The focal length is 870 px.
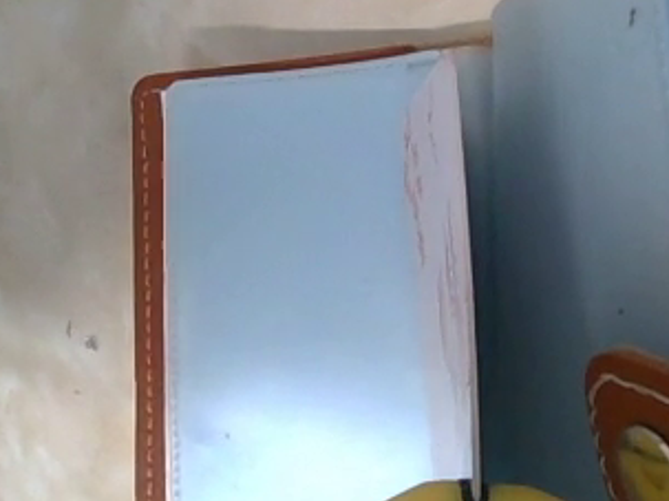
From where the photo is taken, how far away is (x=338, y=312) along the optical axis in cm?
14.4

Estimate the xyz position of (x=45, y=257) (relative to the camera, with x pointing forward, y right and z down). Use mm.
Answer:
(229, -71, 1)

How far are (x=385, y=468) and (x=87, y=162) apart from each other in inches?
4.43

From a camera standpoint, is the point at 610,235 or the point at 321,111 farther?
the point at 321,111

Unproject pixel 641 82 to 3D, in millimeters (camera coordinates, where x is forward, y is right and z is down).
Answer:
(86, 32, -17)

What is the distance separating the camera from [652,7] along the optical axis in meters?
0.083

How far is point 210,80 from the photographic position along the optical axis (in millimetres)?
157

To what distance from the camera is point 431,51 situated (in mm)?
136

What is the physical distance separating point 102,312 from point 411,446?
0.332 feet

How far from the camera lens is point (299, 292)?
14.8cm

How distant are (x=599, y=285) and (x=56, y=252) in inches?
6.39

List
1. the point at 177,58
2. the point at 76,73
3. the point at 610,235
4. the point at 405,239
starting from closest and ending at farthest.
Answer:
the point at 610,235 → the point at 405,239 → the point at 177,58 → the point at 76,73

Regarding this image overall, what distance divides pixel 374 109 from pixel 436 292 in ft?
0.105

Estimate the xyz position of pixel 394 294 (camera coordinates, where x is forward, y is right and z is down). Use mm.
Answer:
(139, 10, 7)

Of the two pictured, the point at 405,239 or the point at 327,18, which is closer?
the point at 405,239

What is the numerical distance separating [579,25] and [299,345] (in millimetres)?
75

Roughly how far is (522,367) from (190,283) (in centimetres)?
6.8

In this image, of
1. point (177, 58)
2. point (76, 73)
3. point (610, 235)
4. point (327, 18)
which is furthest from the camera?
point (76, 73)

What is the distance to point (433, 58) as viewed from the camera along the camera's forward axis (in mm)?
134

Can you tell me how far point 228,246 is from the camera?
156mm

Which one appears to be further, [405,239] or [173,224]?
[173,224]

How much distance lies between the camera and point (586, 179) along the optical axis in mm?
97

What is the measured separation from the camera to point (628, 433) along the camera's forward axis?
0.252ft
